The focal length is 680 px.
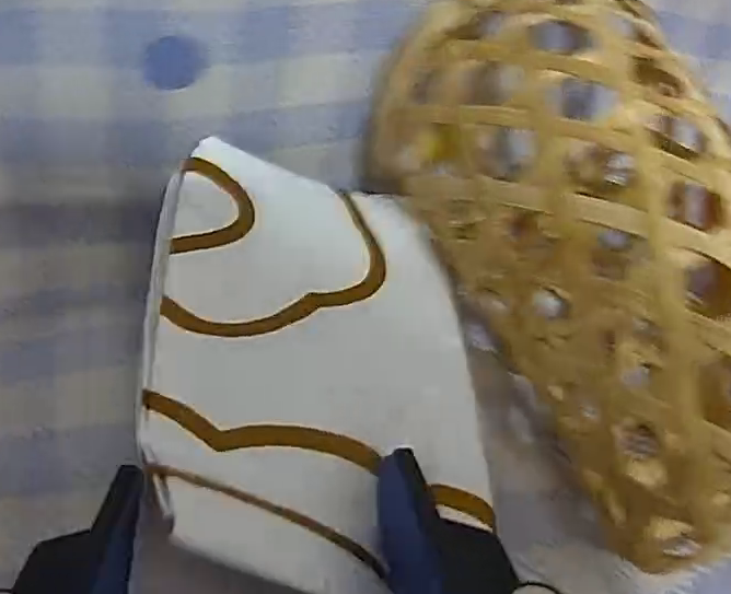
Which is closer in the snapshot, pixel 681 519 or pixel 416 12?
pixel 681 519

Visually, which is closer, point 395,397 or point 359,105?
point 395,397

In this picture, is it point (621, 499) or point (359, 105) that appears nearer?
point (621, 499)

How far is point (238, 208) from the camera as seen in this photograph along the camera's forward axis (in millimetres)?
154

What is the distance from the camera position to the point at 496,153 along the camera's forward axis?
0.488 feet

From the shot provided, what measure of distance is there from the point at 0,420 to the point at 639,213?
13.8cm

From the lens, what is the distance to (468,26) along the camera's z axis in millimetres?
157

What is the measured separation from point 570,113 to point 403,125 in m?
0.05

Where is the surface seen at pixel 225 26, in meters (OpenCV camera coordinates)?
(-0.030, -0.062, 0.144)

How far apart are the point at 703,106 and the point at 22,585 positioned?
0.16 meters

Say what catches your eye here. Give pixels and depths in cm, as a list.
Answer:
- woven bamboo basket (614, 281): 12.1 cm
- crumpled white paper cup (297, 347): 13.1 cm

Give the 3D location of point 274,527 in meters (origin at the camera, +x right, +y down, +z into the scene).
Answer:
(-0.014, 0.036, 0.100)

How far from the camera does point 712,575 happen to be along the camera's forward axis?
13.5cm

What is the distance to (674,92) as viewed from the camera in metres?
0.14

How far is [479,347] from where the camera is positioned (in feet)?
0.52

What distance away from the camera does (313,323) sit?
0.14 meters

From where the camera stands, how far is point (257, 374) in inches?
4.87

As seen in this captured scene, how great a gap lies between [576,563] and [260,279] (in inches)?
3.50
